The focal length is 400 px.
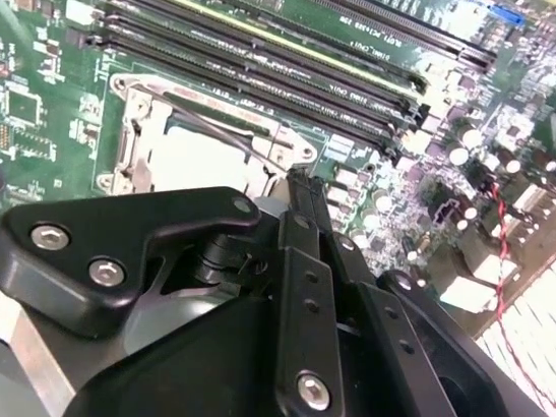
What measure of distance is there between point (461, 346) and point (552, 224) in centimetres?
12.1

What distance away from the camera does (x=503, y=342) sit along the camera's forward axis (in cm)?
19.2

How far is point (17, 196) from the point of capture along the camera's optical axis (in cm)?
22.3

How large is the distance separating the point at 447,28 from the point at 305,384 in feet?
0.522

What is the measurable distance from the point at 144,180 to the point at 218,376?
15.6 cm

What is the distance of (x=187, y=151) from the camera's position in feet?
0.634

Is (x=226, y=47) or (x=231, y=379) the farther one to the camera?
(x=226, y=47)

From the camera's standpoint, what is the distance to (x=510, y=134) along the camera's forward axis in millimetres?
189

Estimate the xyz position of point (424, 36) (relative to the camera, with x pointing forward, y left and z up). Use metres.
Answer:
(0.162, -0.058, 0.068)

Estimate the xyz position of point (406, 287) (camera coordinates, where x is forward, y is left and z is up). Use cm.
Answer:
(11.8, -3.7, -2.3)

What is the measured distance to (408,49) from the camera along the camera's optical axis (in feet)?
0.562

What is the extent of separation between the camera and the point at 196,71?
0.581 ft

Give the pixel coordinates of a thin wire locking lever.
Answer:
(219, 130)

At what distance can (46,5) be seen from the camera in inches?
6.65

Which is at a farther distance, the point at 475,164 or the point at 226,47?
the point at 475,164

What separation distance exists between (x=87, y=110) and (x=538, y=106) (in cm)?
20.9

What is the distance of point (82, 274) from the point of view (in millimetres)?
68

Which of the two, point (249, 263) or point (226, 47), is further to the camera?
point (226, 47)

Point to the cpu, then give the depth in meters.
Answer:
(198, 165), 0.197 meters
